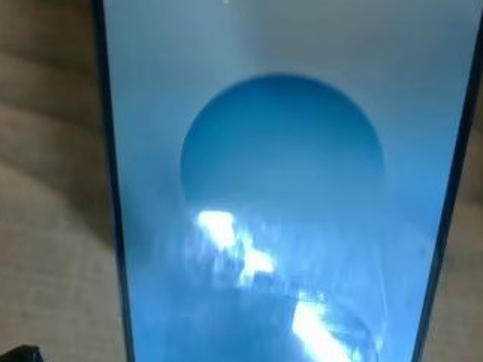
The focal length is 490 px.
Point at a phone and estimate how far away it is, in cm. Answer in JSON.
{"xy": [292, 45], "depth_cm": 9.5}
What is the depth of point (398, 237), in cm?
11.1
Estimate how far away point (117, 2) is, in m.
0.092
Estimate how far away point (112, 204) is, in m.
0.110
